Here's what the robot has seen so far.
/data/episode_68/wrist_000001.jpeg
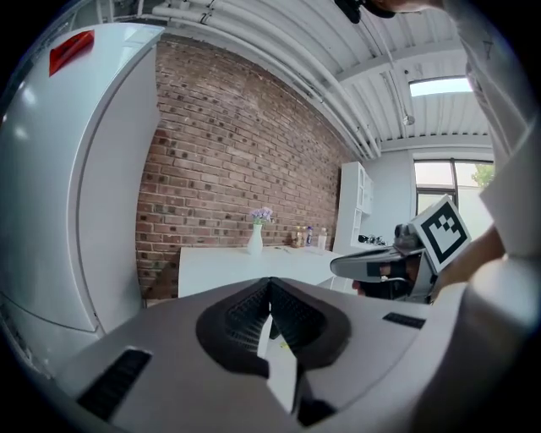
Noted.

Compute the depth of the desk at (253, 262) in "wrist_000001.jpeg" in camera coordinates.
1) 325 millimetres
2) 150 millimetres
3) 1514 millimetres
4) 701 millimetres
4
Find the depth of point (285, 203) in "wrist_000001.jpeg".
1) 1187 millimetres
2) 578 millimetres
1
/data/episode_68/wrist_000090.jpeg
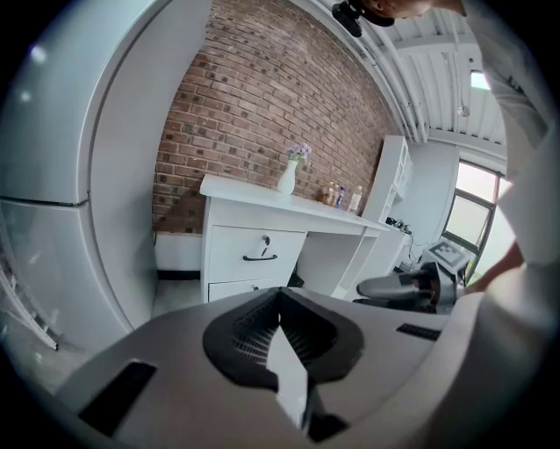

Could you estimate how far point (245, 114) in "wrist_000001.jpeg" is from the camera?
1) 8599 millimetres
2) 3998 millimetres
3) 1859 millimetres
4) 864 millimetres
4
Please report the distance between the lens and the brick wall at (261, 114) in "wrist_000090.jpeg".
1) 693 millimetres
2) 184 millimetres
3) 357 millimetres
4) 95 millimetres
1
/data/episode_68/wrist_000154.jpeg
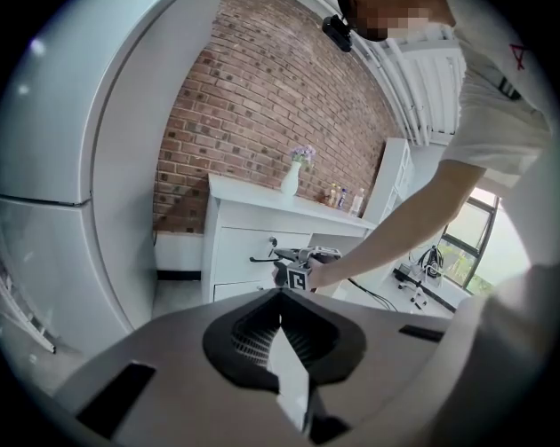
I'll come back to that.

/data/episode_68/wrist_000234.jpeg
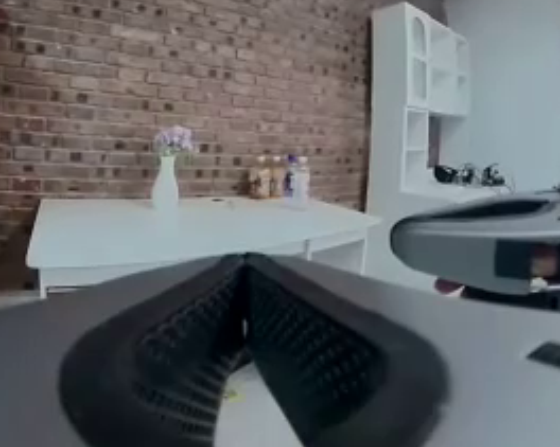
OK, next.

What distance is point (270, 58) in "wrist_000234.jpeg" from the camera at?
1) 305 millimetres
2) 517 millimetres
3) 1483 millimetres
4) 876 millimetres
3
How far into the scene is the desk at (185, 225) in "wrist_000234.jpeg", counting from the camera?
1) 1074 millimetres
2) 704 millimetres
1
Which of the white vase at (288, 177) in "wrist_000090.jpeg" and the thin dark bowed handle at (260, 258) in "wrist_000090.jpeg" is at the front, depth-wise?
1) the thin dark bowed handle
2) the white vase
1
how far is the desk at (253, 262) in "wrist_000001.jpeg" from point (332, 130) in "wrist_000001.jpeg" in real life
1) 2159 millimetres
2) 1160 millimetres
1
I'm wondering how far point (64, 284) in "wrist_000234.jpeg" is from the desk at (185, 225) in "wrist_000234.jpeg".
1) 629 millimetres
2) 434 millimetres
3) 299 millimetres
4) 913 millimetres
2
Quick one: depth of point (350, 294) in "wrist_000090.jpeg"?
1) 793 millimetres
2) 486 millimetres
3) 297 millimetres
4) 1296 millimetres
4
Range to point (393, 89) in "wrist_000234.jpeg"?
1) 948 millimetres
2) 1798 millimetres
2
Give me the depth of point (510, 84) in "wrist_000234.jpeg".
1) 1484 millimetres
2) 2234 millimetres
2
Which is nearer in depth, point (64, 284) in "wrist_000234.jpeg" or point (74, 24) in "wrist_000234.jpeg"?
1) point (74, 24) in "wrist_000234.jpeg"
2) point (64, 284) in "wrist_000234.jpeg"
2
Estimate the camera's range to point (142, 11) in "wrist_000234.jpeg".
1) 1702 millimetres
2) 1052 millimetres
2
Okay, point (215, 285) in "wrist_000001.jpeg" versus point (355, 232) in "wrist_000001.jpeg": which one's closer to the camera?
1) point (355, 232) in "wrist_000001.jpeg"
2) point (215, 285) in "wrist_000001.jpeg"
2
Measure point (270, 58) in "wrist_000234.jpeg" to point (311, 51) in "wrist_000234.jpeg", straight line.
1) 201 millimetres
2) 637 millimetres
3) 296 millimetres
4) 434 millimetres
3
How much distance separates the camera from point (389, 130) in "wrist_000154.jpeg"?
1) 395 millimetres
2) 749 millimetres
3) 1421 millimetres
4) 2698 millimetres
3
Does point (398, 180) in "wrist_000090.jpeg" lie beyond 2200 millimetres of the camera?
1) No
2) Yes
1
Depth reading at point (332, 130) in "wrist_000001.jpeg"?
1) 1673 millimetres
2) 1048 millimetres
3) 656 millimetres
1
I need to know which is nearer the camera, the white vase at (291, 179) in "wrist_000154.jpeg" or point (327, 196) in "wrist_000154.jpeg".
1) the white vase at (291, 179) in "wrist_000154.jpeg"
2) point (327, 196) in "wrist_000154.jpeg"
1
